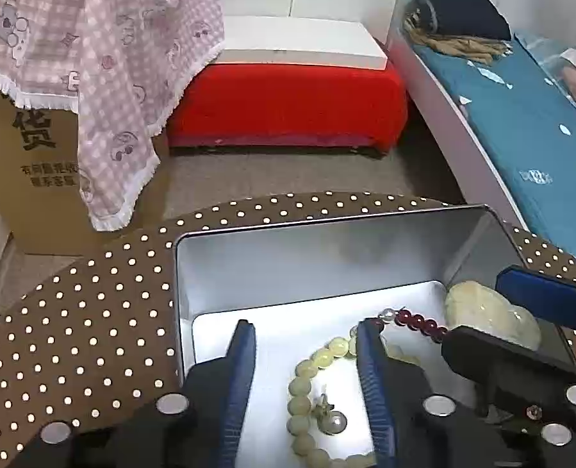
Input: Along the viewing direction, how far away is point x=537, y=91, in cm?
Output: roughly 105.2 cm
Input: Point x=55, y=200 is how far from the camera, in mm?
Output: roughly 857 mm
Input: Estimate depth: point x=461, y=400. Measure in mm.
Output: roughly 171 mm
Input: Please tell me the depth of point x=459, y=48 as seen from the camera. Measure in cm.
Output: roughly 107.7 cm
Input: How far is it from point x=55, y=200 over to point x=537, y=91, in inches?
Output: roughly 57.3 in
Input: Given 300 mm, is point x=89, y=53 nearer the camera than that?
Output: nope
